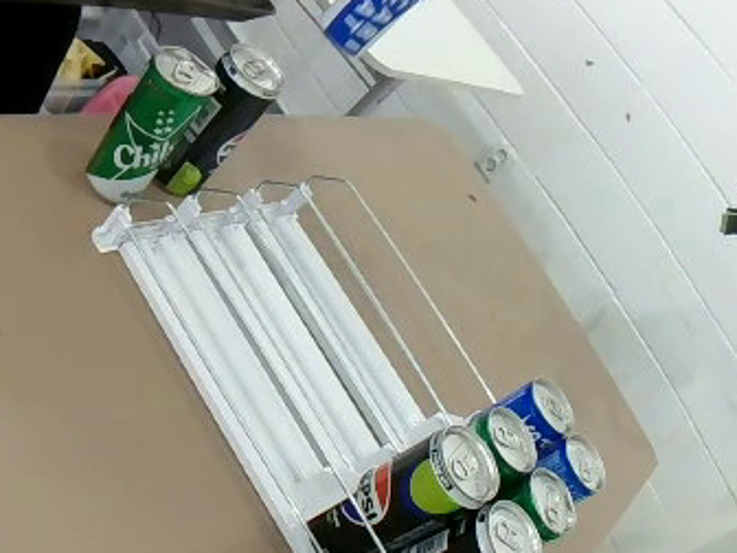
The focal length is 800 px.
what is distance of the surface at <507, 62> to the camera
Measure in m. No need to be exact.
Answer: 2.14
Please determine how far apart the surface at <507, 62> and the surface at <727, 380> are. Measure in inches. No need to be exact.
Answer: 40
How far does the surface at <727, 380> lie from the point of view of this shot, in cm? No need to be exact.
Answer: 189
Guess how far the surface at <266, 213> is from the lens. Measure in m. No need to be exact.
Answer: 0.73
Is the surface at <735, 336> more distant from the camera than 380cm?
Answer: no
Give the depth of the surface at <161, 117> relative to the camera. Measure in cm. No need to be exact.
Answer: 56
